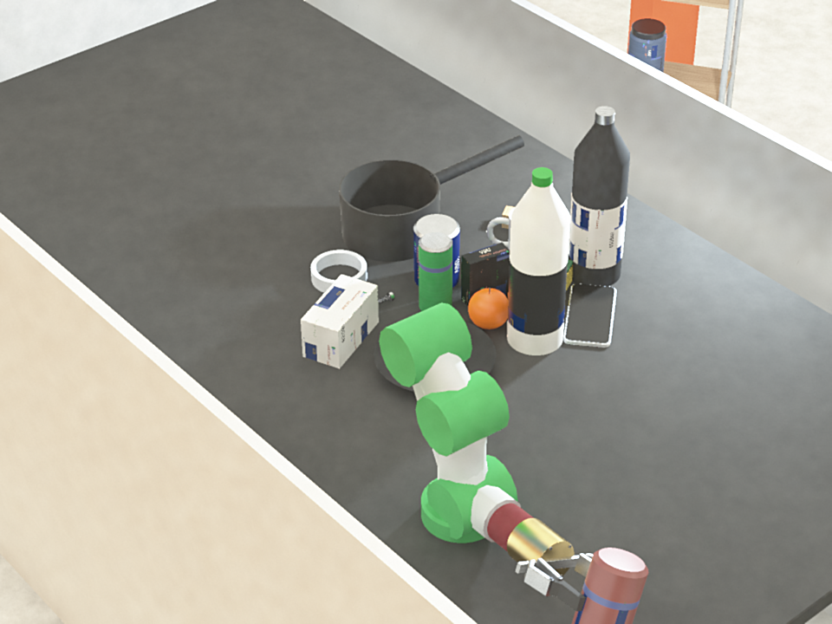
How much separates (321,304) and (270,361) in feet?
0.393

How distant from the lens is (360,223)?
9.605 feet

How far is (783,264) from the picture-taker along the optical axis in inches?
119.50

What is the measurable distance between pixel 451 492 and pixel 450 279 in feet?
1.688

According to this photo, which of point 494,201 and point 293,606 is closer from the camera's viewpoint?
point 293,606

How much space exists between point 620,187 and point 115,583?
1076 mm

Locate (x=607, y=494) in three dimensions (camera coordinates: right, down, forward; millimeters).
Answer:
(273, 259, 2520)

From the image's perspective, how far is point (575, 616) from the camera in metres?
2.234

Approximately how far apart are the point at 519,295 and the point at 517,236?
0.350 ft

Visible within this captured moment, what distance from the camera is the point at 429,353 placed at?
7.673ft

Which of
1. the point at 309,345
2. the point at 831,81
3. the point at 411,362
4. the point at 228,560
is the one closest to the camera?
the point at 411,362

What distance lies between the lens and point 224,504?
8.146ft

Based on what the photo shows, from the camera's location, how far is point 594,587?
2197mm

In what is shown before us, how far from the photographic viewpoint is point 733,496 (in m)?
2.515

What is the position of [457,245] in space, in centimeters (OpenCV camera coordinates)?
(6.6, -10.7, 285.5)

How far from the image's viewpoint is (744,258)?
3108 mm

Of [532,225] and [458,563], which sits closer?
[458,563]
